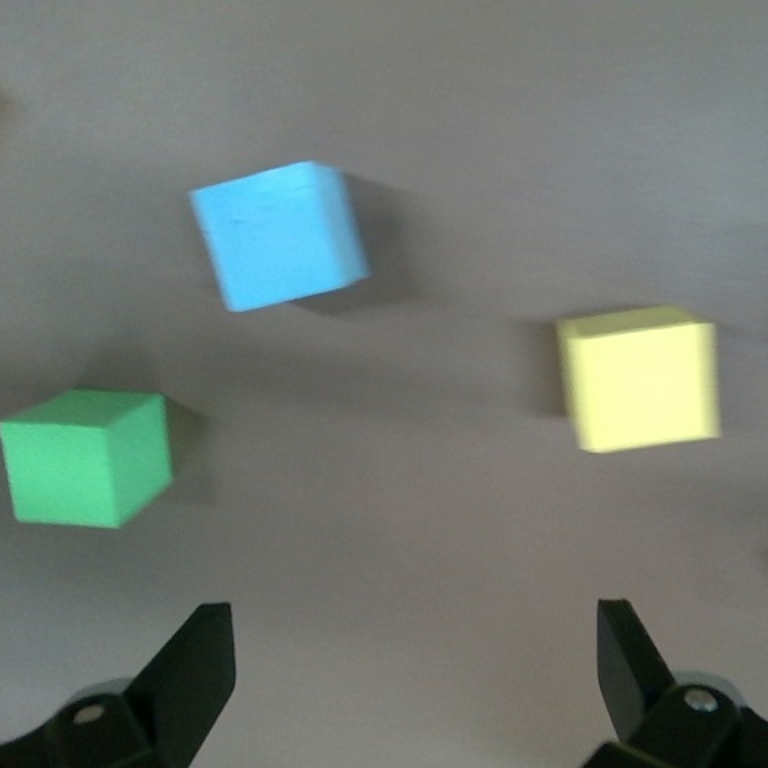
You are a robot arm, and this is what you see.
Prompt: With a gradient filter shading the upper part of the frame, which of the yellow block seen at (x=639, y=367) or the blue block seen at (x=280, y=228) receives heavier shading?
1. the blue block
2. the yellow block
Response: 1

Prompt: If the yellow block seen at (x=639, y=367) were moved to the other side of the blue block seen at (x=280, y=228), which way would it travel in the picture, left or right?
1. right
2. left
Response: 2

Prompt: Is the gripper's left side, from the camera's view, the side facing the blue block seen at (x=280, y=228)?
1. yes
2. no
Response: 1

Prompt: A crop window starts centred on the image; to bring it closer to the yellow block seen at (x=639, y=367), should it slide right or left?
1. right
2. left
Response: 1

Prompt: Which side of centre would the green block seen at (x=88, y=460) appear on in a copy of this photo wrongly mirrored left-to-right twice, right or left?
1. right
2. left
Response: 2

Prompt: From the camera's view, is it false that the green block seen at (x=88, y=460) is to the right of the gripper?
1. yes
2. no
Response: 1

